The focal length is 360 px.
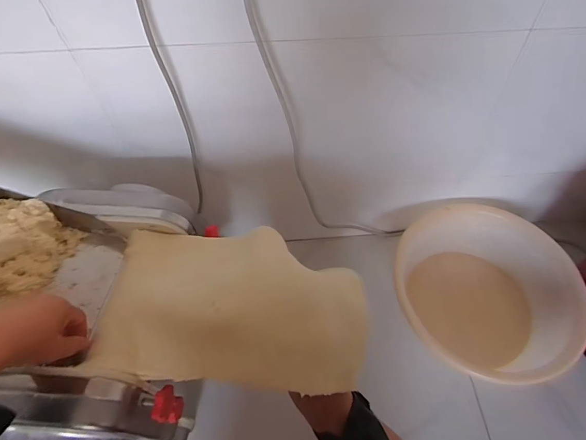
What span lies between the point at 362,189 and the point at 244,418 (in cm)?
49.1

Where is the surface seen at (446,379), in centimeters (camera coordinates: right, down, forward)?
(29.0, 30.0, 65.8)

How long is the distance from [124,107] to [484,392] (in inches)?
29.58

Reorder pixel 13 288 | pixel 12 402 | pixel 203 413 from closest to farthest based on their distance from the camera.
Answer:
pixel 12 402, pixel 13 288, pixel 203 413

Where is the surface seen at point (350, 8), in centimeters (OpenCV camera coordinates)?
(10.9, -39.0, 65.8)

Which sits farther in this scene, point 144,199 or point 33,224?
point 144,199

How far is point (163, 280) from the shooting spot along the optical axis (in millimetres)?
436

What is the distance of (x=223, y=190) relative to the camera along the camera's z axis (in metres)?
0.71

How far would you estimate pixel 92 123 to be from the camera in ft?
1.89

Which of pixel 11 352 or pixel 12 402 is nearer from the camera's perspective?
pixel 11 352

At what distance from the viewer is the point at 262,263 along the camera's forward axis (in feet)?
1.27

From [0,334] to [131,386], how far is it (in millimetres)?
134

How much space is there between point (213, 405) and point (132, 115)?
0.51 meters

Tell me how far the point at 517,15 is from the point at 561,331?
52.9 centimetres

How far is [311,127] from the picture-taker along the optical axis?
2.440 feet

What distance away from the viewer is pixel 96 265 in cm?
49.5

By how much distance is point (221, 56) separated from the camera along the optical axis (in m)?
0.55

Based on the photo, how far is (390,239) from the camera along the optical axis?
30.29 inches

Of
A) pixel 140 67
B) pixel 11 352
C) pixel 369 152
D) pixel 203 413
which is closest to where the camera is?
pixel 11 352

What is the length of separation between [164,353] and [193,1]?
448 millimetres

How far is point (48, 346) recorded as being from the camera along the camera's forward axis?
357mm

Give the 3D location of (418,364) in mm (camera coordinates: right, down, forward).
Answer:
(248, 284, 692)
